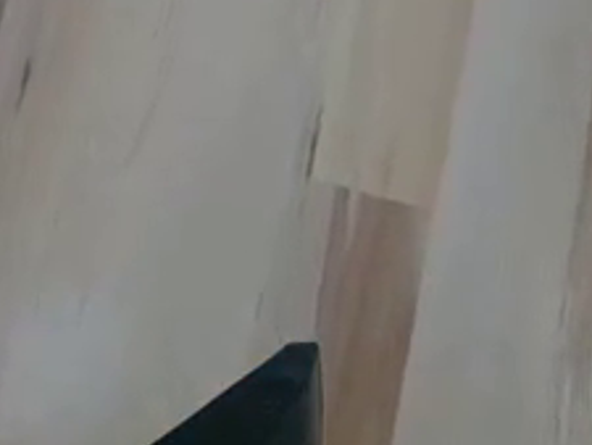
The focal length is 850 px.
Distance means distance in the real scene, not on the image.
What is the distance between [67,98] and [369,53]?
8.7 cm

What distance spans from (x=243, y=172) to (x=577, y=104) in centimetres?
10.8

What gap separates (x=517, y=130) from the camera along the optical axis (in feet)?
0.840

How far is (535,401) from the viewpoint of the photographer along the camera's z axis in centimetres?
23.9

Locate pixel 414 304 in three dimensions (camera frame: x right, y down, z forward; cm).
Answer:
(3.4, 2.3, 23.9)

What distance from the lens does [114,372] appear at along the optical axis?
223mm

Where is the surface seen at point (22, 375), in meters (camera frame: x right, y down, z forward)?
(-0.067, 0.038, 0.219)

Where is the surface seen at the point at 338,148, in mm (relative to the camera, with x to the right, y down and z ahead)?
(13, -21, 245)

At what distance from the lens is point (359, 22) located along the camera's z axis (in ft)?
0.836

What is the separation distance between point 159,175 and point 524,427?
0.407ft

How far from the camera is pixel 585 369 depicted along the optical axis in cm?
24.3

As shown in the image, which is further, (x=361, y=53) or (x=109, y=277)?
(x=361, y=53)

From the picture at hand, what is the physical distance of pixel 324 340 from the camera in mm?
233

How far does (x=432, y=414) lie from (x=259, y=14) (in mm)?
124

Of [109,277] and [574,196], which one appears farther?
[574,196]

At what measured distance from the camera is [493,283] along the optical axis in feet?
0.803

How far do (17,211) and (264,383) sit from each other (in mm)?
152

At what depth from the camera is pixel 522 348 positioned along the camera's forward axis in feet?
0.793

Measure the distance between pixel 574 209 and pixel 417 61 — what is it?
0.066 metres

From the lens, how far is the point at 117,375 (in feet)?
0.731
